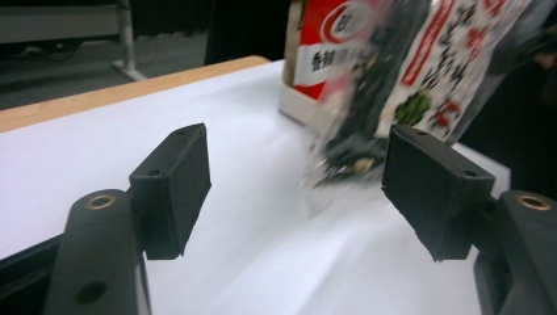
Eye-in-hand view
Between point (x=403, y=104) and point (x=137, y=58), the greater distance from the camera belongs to point (x=137, y=58).
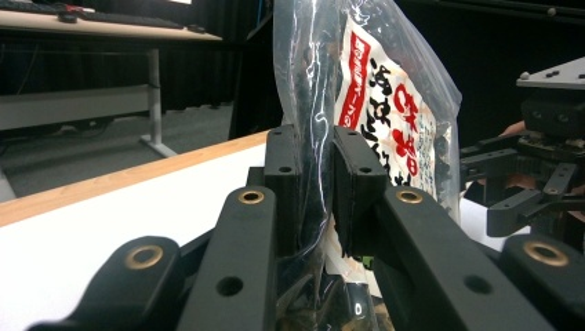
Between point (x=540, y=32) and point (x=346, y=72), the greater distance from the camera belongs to point (x=540, y=32).
